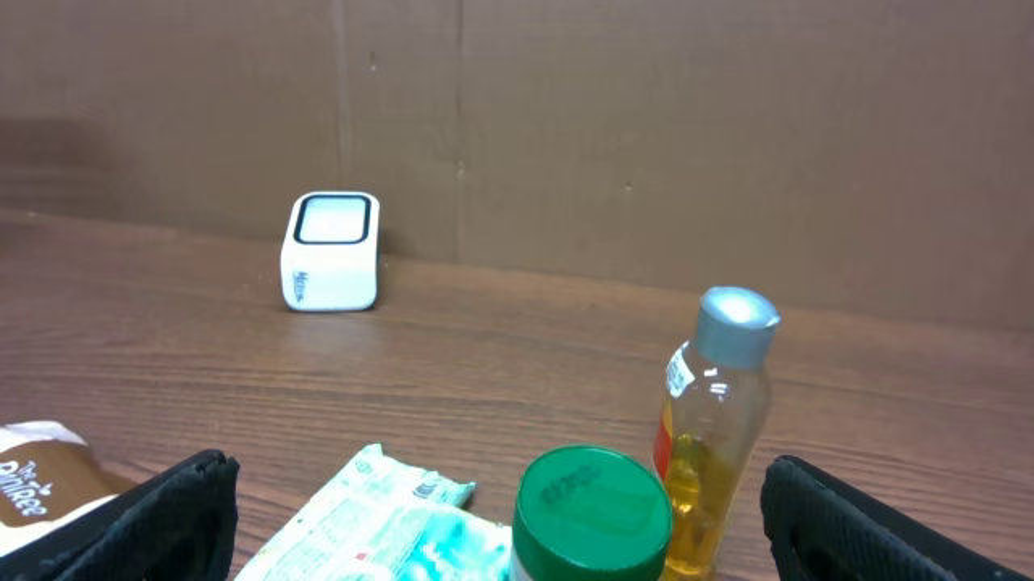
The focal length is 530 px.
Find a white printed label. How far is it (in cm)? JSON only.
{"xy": [680, 376], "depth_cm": 22.9}
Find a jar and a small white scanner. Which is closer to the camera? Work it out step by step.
Jar: at (593, 509), depth ≈ 20.9 cm
Small white scanner: at (328, 252), depth ≈ 50.2 cm
Depths: 20.9 < 50.2
Closer to the camera: jar
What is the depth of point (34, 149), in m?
0.71
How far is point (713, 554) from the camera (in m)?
0.24
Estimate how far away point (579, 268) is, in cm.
62.6
